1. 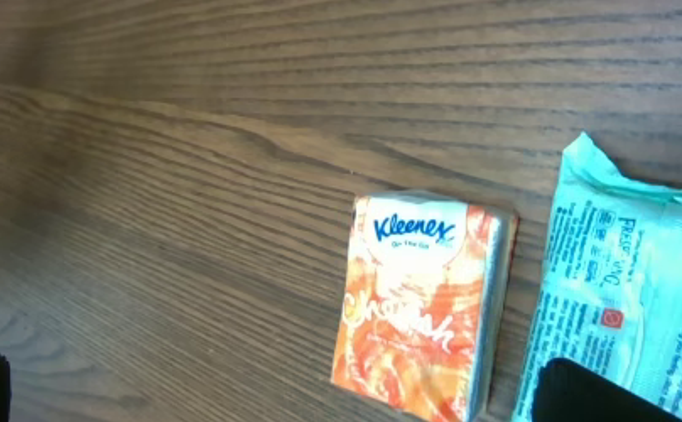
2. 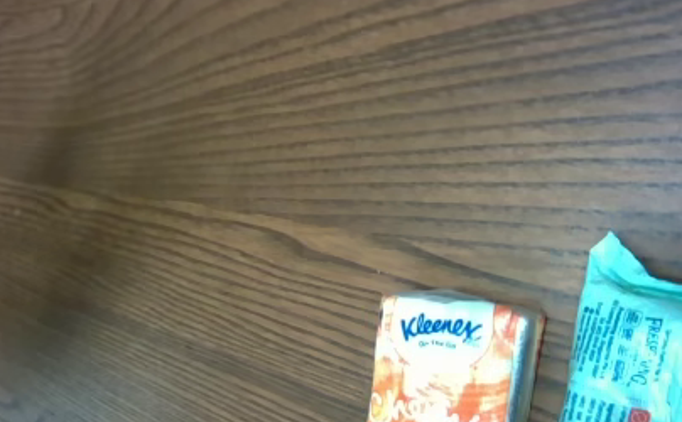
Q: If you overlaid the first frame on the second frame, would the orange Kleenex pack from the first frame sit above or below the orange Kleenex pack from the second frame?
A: Above.
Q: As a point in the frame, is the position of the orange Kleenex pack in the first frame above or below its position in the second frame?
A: Above.
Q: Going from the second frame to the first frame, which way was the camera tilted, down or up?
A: Down.
